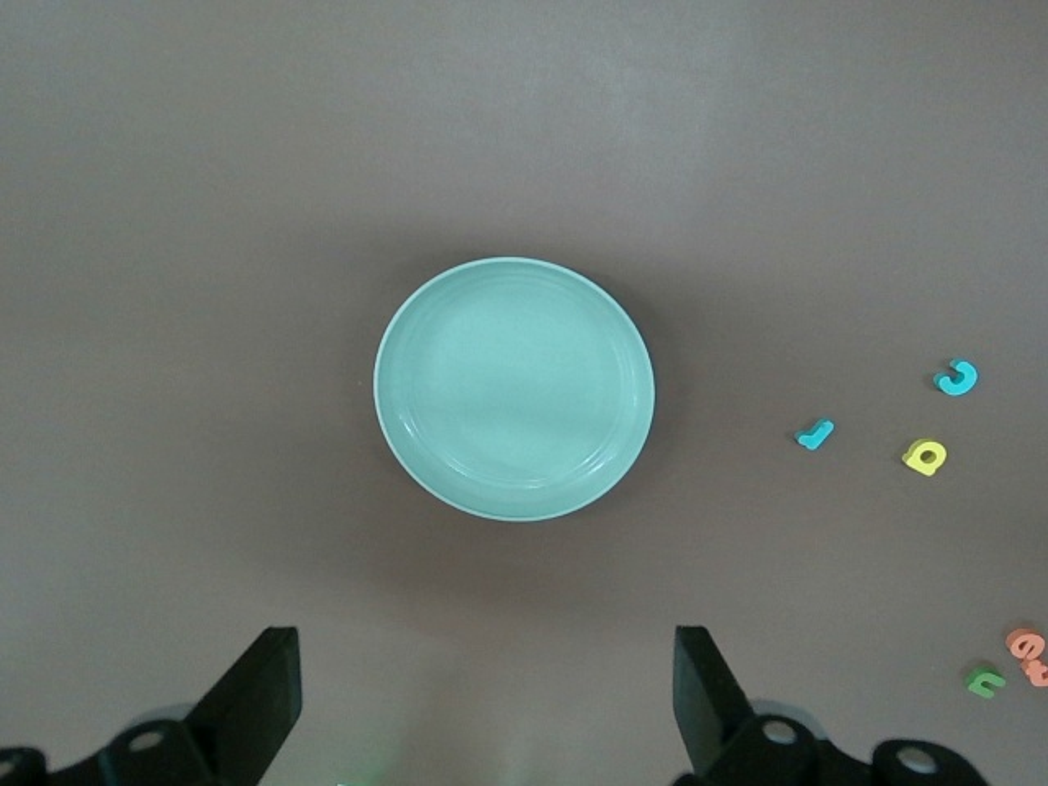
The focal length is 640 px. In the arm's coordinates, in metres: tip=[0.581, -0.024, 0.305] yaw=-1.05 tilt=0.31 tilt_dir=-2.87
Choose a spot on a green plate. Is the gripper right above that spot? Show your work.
Green plate: pixel (514, 380)
Where the gripper would land: (546, 324)
Offset right in the image ~ -0.023 m
Offset up in the image ~ -0.041 m
Image right, in the arm's axes = (cos(yaw), sin(yaw)) = (cos(-1.05), sin(-1.05)) = (0.498, -0.867)
Image up, in the arm's axes = (-sin(yaw), cos(yaw)) = (0.867, 0.498)
Move = offset right * image right + offset up * image up = -0.023 * (0.498, -0.867) + (-0.041) * (0.867, 0.498) = (-0.047, 0.000) m
New position = tip + move = (0.581, -0.024) + (-0.047, 0.000) = (0.534, -0.024) m
Length of the move = sqrt((-0.047)**2 + 0.000**2) = 0.047 m
Lined up (within 0.02 m)? 0.047 >= 0.02, so no
